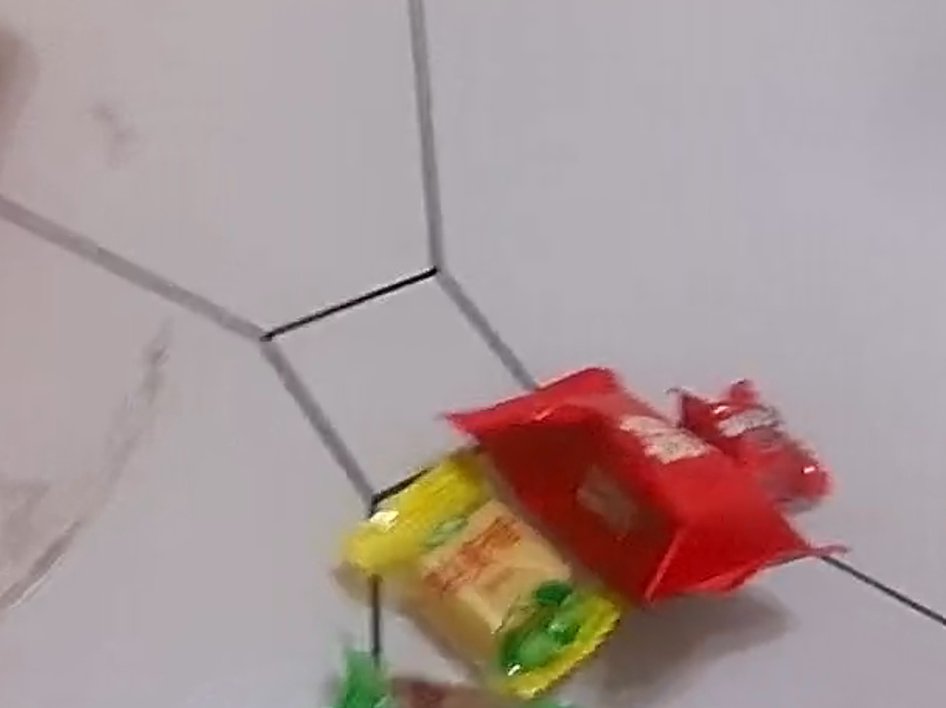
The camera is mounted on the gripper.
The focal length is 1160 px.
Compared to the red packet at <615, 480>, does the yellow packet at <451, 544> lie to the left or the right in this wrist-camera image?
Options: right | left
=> left
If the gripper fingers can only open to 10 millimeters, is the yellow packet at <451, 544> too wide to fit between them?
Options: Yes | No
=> Yes
